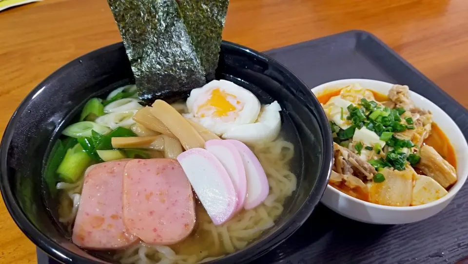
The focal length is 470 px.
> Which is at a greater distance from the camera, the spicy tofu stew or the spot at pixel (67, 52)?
The spot at pixel (67, 52)
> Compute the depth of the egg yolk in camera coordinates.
337 mm
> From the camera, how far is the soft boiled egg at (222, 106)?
337 mm
